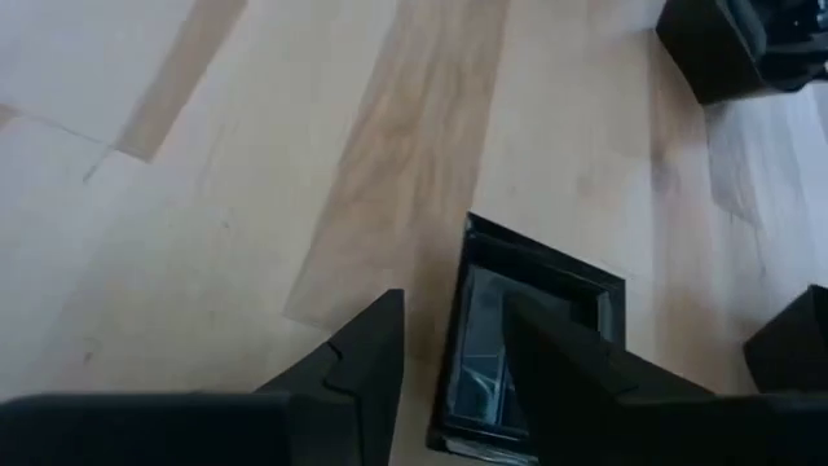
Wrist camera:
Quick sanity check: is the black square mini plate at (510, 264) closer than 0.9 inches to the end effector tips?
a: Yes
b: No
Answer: b
